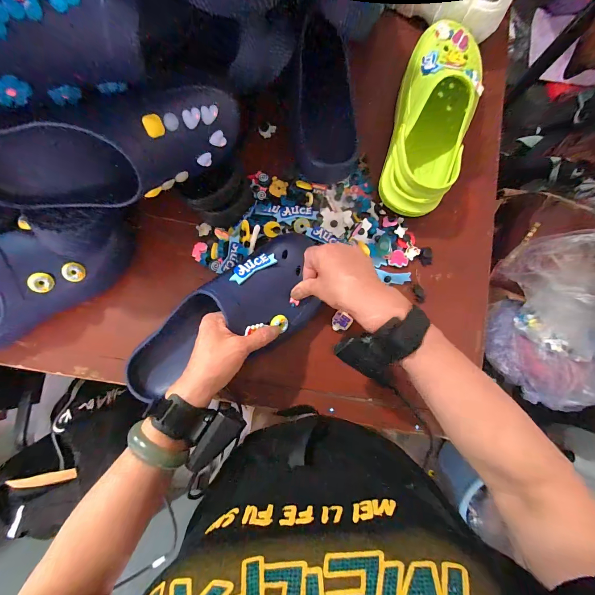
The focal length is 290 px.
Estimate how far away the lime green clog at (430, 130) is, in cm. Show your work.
Opposite edges: (459, 23), (406, 216)
True span ≈ 28.3 cm
Apparent span = sqrt((459 - 406)^2 + (216 - 23)^2) = 200 px
Distance from the camera = focal length * true span / apparent span = 290 * 28.3 / 200 = 41.0 cm
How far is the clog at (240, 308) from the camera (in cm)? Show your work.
Opposite edges: (127, 367), (315, 243)
True span ≈ 28.2 cm
Apparent span = sqrt((315 - 127)^2 + (367 - 243)^2) = 225 px
Distance from the camera = focal length * true span / apparent span = 290 * 28.2 / 225 = 36.3 cm
